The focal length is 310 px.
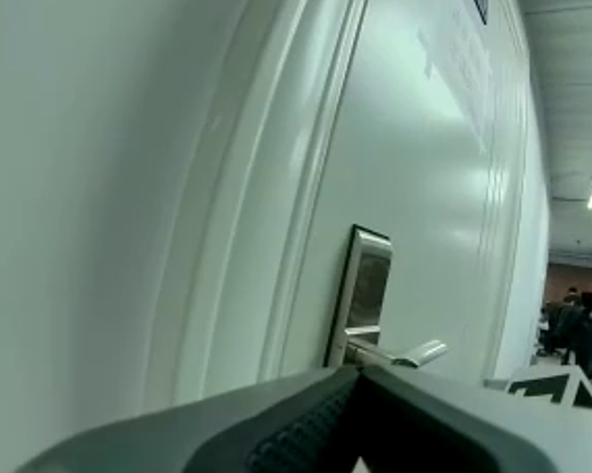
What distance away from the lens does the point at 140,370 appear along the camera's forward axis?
173 millimetres

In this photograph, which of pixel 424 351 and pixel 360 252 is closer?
pixel 360 252

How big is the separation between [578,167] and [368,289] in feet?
9.97

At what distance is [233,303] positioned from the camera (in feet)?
0.66

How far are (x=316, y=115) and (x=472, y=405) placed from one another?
0.23 m

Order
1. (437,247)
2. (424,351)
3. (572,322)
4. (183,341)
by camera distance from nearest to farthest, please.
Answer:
(183,341)
(424,351)
(437,247)
(572,322)

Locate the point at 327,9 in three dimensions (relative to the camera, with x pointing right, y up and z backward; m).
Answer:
(0.021, 0.191, -0.222)

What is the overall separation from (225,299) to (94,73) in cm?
14.4

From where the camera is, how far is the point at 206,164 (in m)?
0.17

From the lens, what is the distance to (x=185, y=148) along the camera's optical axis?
174 mm

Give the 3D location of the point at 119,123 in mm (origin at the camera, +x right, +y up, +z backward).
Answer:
(-92, 56, -147)

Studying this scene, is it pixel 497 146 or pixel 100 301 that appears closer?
pixel 100 301

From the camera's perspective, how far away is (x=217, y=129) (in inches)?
6.88

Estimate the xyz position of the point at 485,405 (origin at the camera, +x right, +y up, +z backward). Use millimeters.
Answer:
(48, -46, -69)

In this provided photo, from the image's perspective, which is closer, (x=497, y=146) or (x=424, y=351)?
(x=424, y=351)

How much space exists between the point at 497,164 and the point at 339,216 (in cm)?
66.2

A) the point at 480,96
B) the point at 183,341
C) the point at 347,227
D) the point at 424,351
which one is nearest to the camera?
the point at 183,341

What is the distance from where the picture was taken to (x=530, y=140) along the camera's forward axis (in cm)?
119.1

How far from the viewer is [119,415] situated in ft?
0.54

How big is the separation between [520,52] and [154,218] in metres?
1.29

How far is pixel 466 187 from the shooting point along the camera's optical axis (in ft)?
1.77

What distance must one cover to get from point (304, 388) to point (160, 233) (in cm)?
12.2

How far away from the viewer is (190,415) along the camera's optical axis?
76 millimetres
